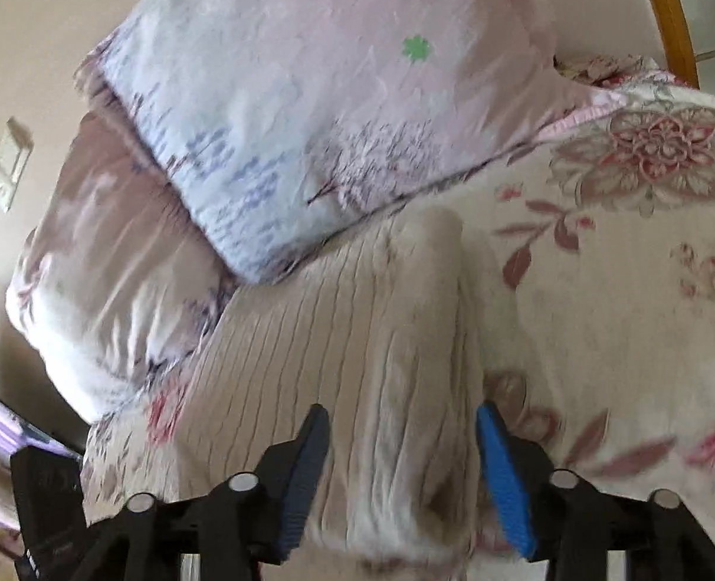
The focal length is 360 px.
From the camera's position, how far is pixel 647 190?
0.618 ft

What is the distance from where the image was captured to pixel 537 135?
0.291 m

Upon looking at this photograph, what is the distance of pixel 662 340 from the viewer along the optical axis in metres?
0.132

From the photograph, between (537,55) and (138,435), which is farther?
(138,435)

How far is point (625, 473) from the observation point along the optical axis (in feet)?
0.356

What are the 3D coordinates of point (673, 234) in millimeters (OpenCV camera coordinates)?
(191, -40, 158)

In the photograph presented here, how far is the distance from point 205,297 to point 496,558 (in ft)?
1.327

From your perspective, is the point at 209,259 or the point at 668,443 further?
the point at 209,259

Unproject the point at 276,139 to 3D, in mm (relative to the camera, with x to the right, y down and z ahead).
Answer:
(-76, -137, 305)

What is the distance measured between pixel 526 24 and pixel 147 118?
1.305 ft

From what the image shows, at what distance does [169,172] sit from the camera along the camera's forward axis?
0.364 meters

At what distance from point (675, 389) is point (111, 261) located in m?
0.541

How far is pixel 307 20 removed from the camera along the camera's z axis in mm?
239

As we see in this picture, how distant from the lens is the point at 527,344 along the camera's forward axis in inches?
7.20

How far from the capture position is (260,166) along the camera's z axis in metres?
0.324

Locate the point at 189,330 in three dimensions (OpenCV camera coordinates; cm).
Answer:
(-21.6, 4.6, 42.5)

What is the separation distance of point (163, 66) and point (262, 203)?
0.624 feet

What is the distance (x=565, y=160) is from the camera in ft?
0.840

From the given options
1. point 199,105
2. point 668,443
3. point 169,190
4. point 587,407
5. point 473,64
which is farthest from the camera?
point 169,190

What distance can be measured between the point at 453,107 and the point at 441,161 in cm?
5.4

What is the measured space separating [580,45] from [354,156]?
32.1 cm

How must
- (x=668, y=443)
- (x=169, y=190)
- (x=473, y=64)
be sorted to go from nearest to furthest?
(x=668, y=443) → (x=473, y=64) → (x=169, y=190)

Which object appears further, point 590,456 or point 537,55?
point 537,55
